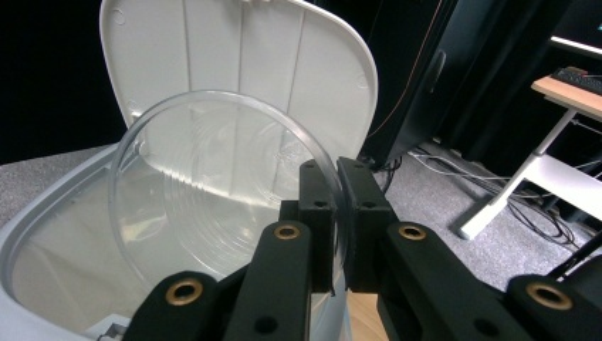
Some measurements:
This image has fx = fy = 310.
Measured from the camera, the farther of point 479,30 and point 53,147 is point 479,30.
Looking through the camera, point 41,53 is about 0.9 metres away.
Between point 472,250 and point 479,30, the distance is 1.1 metres.
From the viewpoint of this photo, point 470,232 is 1.5 metres away.
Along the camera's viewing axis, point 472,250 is 1.4 metres out.
